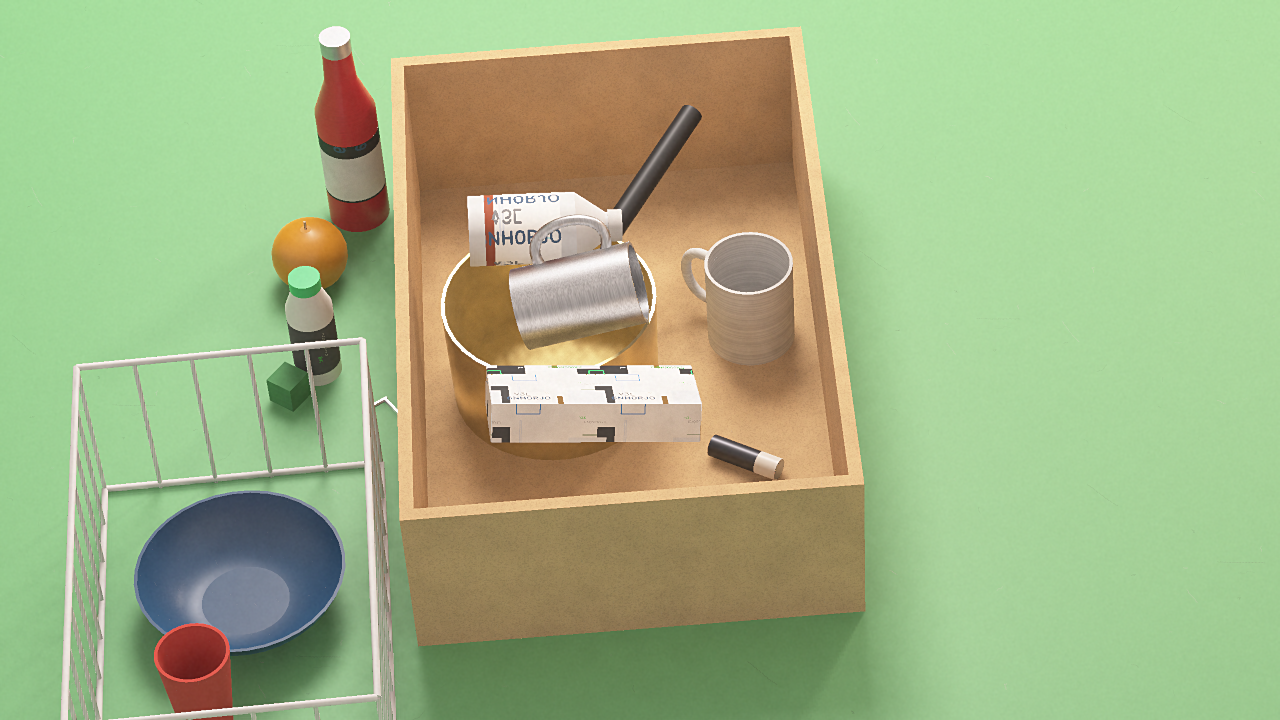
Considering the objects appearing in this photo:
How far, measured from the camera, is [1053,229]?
11.662ft

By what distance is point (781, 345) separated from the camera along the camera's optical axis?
11.286 ft

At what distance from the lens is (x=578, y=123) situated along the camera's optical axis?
3582 millimetres

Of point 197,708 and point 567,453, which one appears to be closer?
point 197,708

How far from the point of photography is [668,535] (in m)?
3.14

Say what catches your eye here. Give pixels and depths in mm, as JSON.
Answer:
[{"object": "battery", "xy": [745, 457], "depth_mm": 3337}, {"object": "bottle", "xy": [523, 217], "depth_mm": 3348}]

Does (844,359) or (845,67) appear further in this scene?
(845,67)

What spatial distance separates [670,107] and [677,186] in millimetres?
89

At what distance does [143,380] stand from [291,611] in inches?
13.39

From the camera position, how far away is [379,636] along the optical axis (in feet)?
10.04

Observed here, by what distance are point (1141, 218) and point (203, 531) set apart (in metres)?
0.97

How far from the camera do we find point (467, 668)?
3.21 metres

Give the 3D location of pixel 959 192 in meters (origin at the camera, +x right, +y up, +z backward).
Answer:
(0.317, 0.166, -3.598)

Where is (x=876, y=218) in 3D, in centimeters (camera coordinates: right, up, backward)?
(23.4, 14.0, -357.8)

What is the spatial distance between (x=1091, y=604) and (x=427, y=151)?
834mm

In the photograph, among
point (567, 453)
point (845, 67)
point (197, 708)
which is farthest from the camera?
point (845, 67)

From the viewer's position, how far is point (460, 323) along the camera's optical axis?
3.43 meters

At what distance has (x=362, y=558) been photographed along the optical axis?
3.30 meters
